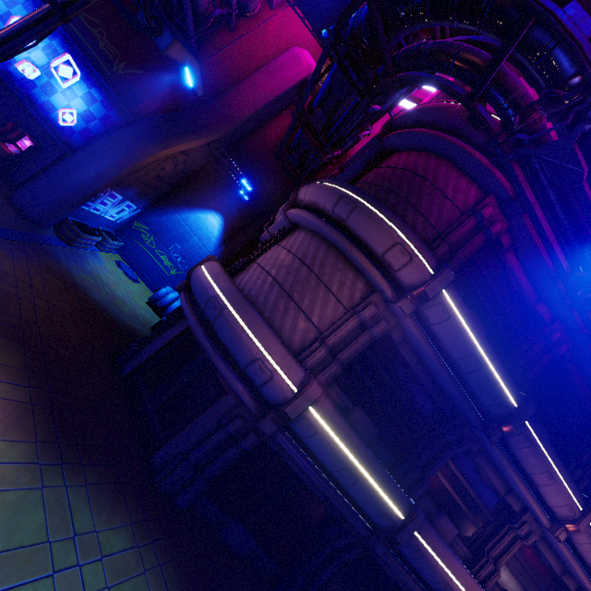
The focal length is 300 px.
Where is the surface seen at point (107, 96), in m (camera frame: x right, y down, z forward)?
(-7.84, -8.31, 12.34)

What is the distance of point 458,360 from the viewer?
8.52 meters

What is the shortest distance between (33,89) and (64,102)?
1.09 metres

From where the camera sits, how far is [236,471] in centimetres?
842

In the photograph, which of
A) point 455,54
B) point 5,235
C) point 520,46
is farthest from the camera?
point 5,235

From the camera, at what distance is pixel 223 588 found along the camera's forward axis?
7.00 metres

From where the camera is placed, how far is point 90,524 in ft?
17.5

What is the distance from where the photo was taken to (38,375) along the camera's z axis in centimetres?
668

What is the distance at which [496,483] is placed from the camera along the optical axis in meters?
10.5

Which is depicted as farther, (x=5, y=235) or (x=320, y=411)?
(x=5, y=235)

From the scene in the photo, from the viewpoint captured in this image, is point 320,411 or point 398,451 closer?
point 320,411

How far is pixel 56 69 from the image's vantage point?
11.9m

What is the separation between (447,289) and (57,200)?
14.4 meters

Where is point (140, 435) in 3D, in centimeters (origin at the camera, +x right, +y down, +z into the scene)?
(-435, 393, 830)

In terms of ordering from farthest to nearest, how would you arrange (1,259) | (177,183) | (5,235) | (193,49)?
(177,183) > (193,49) > (5,235) > (1,259)

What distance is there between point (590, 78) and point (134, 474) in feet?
41.1

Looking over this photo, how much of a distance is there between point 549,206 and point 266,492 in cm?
1129

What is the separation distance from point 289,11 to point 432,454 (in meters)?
20.5

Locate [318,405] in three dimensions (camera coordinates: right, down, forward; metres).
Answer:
(0.57, 2.78, 7.45)

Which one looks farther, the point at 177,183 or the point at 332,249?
the point at 177,183

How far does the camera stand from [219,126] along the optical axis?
15.3m

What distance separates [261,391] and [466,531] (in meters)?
9.76

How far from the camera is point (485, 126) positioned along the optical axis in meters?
7.49
